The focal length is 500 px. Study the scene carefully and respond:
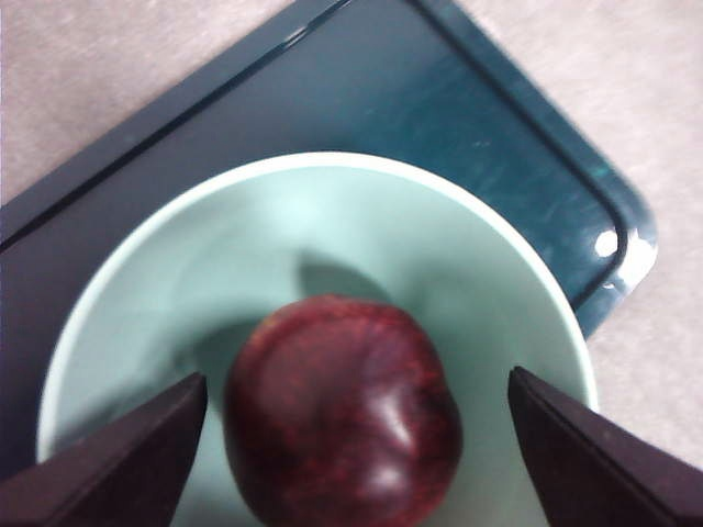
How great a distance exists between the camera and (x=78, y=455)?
84mm

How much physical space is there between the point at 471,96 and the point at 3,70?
6.66 inches

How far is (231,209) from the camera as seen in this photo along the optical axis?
12.5 centimetres

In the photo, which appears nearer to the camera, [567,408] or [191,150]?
[567,408]

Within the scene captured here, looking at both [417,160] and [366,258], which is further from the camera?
[417,160]

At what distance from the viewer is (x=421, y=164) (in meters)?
0.188

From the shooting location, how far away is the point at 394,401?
0.105 m

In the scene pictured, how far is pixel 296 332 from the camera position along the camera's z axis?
0.113 metres

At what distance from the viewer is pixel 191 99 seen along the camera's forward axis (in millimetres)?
179

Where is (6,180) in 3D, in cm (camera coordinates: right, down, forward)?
(-11.7, -2.8, 16.5)

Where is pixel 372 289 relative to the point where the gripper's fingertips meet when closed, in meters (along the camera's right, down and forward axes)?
(0.003, -0.021, 0.044)

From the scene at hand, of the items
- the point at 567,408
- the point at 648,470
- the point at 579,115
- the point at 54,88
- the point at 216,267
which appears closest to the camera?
the point at 648,470

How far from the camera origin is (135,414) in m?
0.100

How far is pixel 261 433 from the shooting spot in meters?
0.105

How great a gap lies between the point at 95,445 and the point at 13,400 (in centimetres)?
8.8

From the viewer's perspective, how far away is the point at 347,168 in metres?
0.123

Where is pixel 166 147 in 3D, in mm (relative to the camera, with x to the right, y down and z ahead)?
(-67, -41, 174)

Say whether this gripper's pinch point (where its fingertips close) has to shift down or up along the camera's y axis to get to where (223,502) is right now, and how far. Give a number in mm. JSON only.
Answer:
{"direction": "down", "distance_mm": 41}

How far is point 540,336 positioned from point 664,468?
0.170 feet

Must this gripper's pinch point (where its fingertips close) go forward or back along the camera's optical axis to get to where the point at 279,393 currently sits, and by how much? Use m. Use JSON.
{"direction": "back", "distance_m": 0.017}

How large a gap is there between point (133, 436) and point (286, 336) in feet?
0.119

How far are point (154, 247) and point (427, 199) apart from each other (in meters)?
0.067

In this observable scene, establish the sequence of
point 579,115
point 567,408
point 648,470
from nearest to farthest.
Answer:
point 648,470, point 567,408, point 579,115

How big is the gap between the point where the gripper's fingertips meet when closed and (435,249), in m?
0.044

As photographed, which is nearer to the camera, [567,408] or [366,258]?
[567,408]

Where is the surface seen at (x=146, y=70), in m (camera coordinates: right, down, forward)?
(-0.077, -0.070, 0.181)

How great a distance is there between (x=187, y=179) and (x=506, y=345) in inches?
4.66
